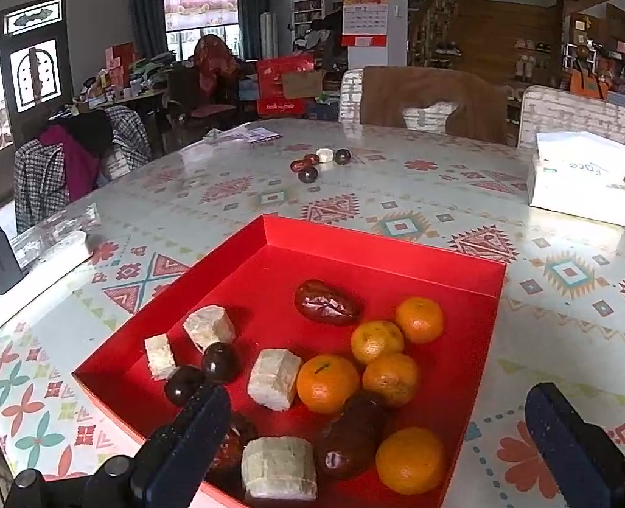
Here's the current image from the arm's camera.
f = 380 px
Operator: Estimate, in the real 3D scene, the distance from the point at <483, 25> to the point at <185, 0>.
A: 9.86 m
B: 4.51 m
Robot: B
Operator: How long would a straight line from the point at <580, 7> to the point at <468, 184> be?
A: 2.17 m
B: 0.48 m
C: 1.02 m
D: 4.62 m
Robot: D
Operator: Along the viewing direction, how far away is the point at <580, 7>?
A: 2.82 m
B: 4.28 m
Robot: A
